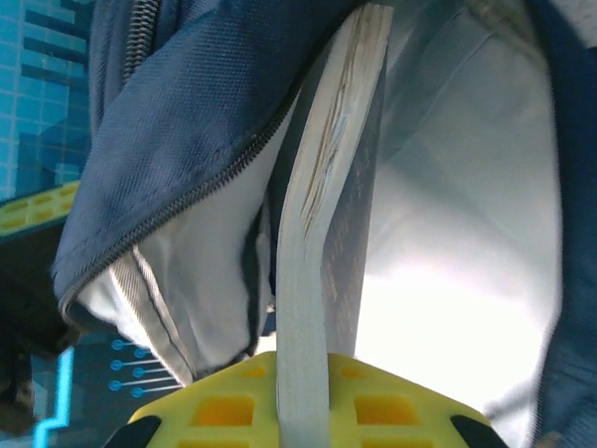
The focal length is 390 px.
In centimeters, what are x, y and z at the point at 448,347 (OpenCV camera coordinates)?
(11.1, 9.1, 28.5)

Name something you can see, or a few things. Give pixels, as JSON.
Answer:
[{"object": "blue book", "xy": [327, 205]}]

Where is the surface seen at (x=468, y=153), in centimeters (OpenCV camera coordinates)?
(11.3, -4.7, 25.8)

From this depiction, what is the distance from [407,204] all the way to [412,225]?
17 mm

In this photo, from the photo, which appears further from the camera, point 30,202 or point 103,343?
point 103,343

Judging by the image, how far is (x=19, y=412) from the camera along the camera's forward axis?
0.148m

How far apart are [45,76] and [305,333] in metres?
0.731

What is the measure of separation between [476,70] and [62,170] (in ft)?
2.069

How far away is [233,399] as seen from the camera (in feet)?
0.231

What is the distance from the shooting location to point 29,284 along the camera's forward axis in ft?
0.510

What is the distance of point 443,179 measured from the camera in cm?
26.9

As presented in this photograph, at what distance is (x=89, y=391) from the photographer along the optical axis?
660 mm

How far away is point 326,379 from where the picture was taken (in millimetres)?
66

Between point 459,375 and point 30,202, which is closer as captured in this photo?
point 30,202

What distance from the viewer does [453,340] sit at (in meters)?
0.281

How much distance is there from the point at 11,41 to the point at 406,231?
672mm

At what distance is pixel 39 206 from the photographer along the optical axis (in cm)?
17.3

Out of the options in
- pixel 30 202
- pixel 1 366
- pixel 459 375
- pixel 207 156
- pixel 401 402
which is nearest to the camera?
pixel 401 402
